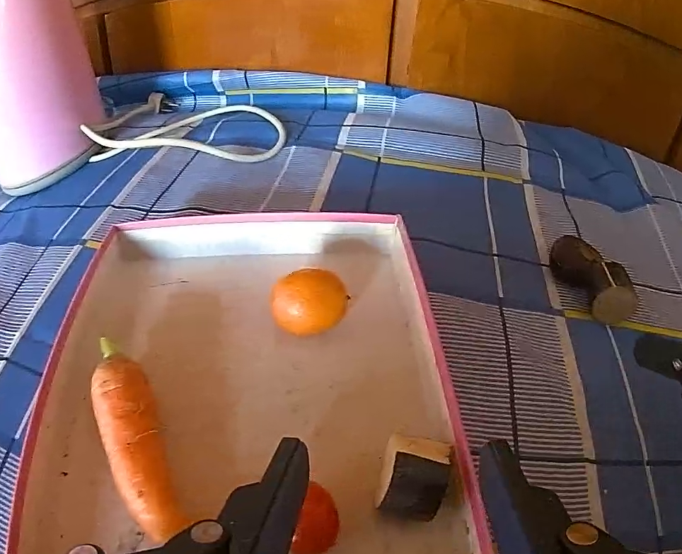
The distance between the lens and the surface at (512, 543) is 72 millimetres.
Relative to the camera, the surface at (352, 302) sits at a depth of 246 millimetres.
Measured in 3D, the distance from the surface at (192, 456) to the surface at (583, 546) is 163 millimetres.
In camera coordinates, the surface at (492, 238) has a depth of 306 millimetres.
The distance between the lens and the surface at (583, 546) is 60 millimetres.
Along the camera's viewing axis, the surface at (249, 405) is 195 millimetres out.
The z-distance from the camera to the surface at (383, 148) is 386 millimetres.
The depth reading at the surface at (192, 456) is 174 millimetres.
